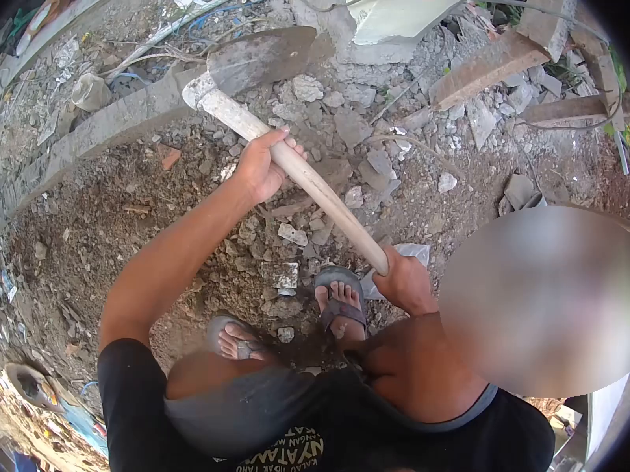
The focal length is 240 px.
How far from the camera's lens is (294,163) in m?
0.363

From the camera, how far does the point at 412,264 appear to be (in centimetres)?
38.8

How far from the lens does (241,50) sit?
1.042 ft

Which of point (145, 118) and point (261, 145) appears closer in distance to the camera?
point (261, 145)

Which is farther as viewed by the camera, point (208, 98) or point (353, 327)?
point (353, 327)

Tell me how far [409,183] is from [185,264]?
524 mm

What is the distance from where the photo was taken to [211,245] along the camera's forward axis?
0.307 meters

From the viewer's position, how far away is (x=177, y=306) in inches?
20.55

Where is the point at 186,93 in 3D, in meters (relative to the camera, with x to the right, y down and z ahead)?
(-0.214, -0.247, 0.317)

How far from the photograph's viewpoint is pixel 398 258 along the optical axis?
0.392m

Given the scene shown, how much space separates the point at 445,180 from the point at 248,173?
502mm

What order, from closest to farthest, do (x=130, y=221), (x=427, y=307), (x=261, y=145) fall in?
(x=261, y=145), (x=427, y=307), (x=130, y=221)

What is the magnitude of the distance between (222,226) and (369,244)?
232 mm

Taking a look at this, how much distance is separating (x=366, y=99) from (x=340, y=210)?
35.5cm

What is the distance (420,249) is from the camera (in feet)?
1.844

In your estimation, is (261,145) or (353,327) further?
(353,327)

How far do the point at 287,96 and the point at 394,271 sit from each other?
43.3 centimetres

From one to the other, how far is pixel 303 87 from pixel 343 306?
50.4 cm

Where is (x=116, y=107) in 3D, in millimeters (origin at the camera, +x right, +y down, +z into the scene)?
(-512, -346, 404)

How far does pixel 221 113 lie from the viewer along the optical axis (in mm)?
335

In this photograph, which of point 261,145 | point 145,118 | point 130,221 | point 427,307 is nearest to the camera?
point 261,145

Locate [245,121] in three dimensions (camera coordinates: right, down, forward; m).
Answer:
(-0.107, -0.182, 0.340)

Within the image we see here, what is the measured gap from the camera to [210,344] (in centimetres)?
51.7
